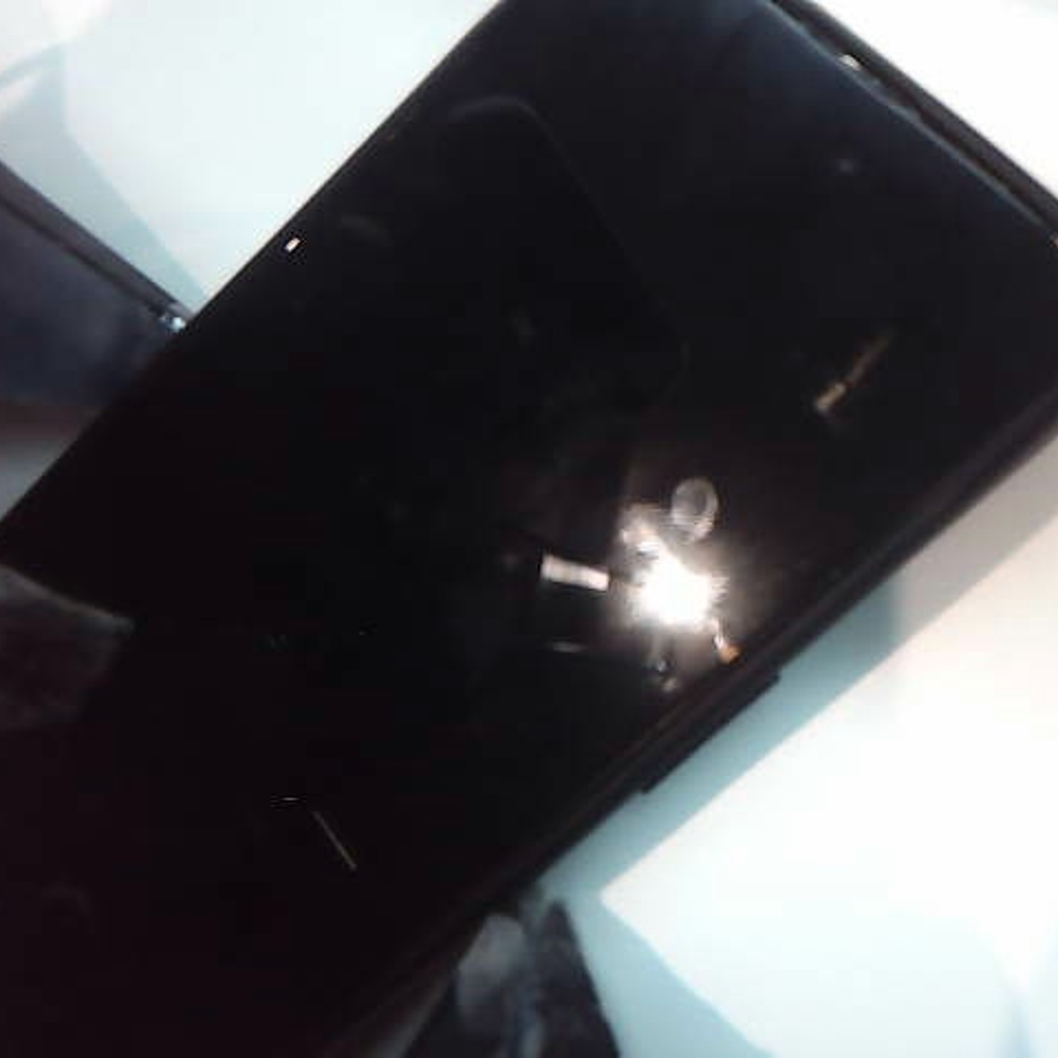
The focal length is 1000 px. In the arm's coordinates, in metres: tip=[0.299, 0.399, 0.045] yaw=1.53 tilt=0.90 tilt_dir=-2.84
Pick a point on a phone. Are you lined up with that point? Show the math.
Phone: pixel (673, 314)
Spot straight below the gripper: (536, 913)
Offset right in the image ≈ 0.017 m
Offset up in the image ≈ 0.057 m
Image right, in the arm's axes = (cos(yaw), sin(yaw)) = (cos(1.53), sin(1.53)) = (0.041, 0.999)
Image up, in the arm's axes = (-sin(yaw), cos(yaw)) = (-0.999, 0.041)
Move = offset right × image right + offset up × image up = 0.017 × (0.041, 0.999) + 0.057 × (-0.999, 0.041) = (-0.056, 0.019) m
New position = tip + move = (0.299, 0.399) + (-0.056, 0.019) = (0.243, 0.418) m
Length of the move = √((-0.056)² + 0.019²) = 0.059 m
Lined up (within 0.02 m)? 0.059 ≥ 0.02, so no
